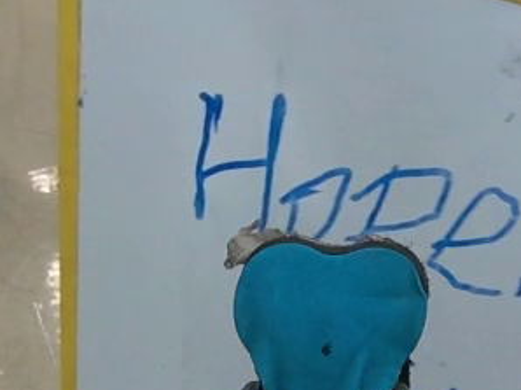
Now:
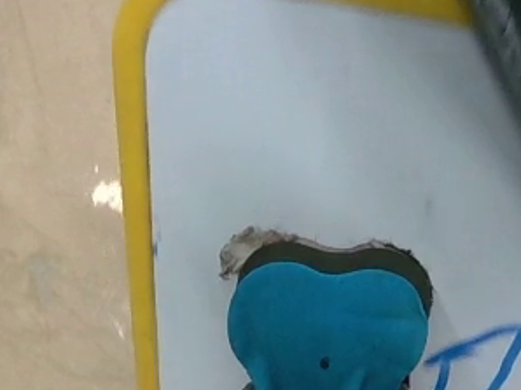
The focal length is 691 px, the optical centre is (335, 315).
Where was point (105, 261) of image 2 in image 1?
[57, 194]
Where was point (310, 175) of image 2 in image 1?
[242, 106]
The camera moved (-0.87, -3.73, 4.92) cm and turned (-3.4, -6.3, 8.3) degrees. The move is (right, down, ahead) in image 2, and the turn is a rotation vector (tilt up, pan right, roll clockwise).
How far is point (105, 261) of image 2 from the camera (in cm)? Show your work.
Match in image 1: (57, 194)
Lens distortion: small
Corrected for the turn = (57, 194) rotated by (3.4, 6.3, -8.3) degrees = (122, 192)
Disparity in y = 192 - 261 = -69 px
Pixels from centre = 192 - 315 = -123 px
Depth = (focal length * move down - pixels from centre * move ahead) / disparity = (691 * (-3.73) - (-123) * 4.92) / (-69) = (-2577.43 - (-605.16)) / (-69) = -1972.27 / (-69) = 28.6 cm
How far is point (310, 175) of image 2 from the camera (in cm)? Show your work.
Match in image 1: (242, 106)
Lens distortion: small
Corrected for the turn = (242, 106) rotated by (3.4, 6.3, -8.3) degrees = (285, 73)
Disparity in y = 73 - 175 = -102 px
Pixels from centre = 73 - 315 = -242 px
Depth = (focal length * move down - pixels from centre * move ahead) / disparity = (691 * (-3.73) - (-242) * 4.92) / (-102) = (-2577.43 - (-1190.64)) / (-102) = -1386.79 / (-102) = 13.6 cm
